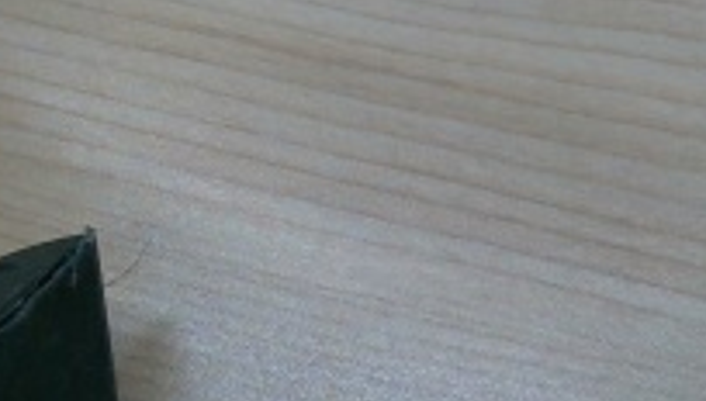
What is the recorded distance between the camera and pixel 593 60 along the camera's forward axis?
0.386ft

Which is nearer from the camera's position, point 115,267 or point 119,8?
point 115,267

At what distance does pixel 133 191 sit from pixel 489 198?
5.2cm

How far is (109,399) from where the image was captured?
0.311ft

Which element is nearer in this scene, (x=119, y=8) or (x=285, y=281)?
(x=285, y=281)

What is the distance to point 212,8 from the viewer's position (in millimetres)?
128

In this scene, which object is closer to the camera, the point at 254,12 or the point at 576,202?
the point at 576,202

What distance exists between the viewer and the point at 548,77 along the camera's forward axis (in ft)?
0.383

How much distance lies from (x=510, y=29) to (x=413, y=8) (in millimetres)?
16

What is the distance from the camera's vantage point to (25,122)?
4.74 inches

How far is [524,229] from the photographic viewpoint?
0.345 ft

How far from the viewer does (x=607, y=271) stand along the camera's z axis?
0.101 metres

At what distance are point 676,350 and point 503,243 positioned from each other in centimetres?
2.7

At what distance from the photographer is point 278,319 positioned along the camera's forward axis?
10.2 centimetres

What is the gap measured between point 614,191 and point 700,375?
0.092 feet

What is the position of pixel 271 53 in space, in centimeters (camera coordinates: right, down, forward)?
(-1.3, -2.4, 12.3)

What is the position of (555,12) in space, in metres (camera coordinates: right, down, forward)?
(0.034, -0.031, 0.123)

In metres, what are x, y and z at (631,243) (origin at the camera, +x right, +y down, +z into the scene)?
(0.039, 0.006, 0.103)

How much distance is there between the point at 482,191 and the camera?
10.9 cm

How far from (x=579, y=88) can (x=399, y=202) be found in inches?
1.35

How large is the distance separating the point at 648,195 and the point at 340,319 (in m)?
0.048
